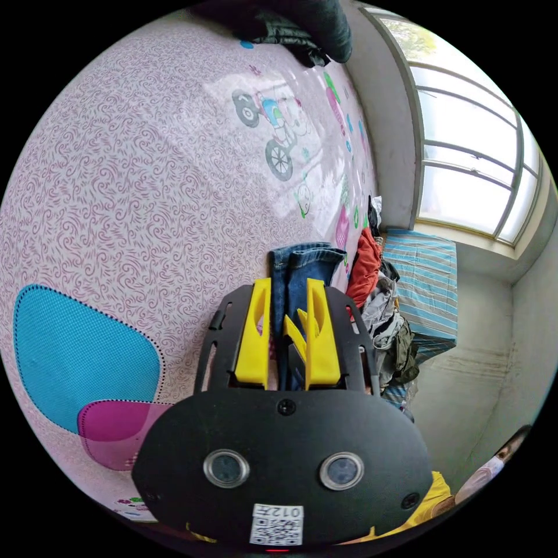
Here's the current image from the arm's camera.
Please determine whether point <288, 189> is closer to the camera than point <415, 326>. (yes/no)
yes
How long would a straight line from point <363, 297> to point <415, 326> be, in centimetres? Digits only.
115.6
From where the camera sits, does point <156, 340> lie nearer than point <352, 145>? (yes/no)
yes
20 centimeters — is point <202, 282> closer than that to the camera? (yes/no)
yes
Say the depth of point <363, 297>. In centimetres, please. Digits only.
53.2
Depth estimate for point <293, 297>, please. In centimetres, please. Digits only.
23.1
Give me the direct distance from point <293, 297> to point <352, 145>. In centimetres, please. Digits only.
68.6
